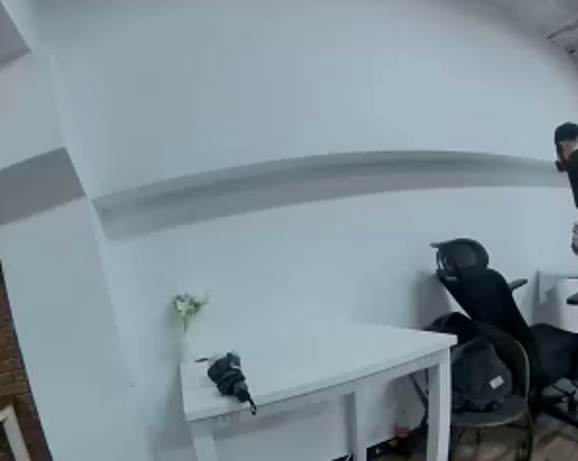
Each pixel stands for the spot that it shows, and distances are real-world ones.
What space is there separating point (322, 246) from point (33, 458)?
1710mm

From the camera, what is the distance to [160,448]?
92.7 cm

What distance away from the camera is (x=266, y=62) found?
1401 millimetres

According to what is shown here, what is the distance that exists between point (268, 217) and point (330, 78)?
0.755 m

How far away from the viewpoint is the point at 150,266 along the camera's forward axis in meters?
1.121

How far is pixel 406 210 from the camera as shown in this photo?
1.649m

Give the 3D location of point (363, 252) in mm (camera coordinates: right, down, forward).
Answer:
(354, 97, 1489)

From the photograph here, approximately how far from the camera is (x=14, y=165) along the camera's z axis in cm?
74.0

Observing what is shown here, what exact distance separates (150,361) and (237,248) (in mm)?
613

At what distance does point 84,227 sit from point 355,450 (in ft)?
5.191

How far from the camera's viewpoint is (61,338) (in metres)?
0.768

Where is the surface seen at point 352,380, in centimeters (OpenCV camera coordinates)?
(17.7, 35.5, 70.0)

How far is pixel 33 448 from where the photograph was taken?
70.8cm

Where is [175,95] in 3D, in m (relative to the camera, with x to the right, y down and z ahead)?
(-0.426, -0.589, 1.197)

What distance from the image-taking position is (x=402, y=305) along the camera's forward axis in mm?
1509

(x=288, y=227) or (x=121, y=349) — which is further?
(x=288, y=227)

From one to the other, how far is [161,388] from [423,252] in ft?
4.797

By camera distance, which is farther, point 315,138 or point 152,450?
point 315,138

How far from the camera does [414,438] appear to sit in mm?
1365

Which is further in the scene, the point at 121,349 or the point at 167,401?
the point at 167,401

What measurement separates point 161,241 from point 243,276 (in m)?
0.378
